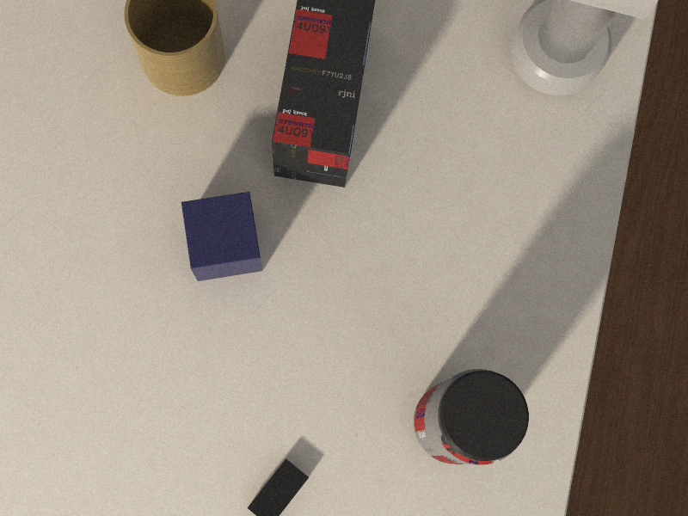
| line length the block at (279, 490) to the box at (322, 90) (m) | 0.326 |
| line length the spot at (255, 222) to the spot at (362, 29) (m) | 0.189 |
| line length the jar at (471, 418) to the spot at (524, 447) (m) | 0.159 |
| line length the spot at (301, 168) to the spot at (584, 78) (m) | 0.264 |
| line length the spot at (528, 389) to the spot at (52, 422) (m) | 0.401 |
| closer: the block at (279, 490) or the jar at (471, 418) | jar |
| camera-to-spot at (255, 222) distance (m) | 0.836 |
| camera depth of the box at (322, 90) (m) | 0.766 |
